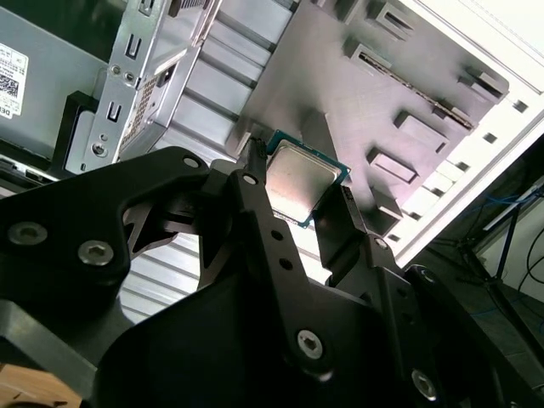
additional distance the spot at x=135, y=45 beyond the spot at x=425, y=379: 0.09 metres
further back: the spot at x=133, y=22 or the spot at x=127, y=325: the spot at x=133, y=22
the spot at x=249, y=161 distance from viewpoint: 0.13 metres
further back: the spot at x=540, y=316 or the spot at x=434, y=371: the spot at x=540, y=316
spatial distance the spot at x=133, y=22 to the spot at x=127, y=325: 0.15 metres
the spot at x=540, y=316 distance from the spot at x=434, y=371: 2.12 metres
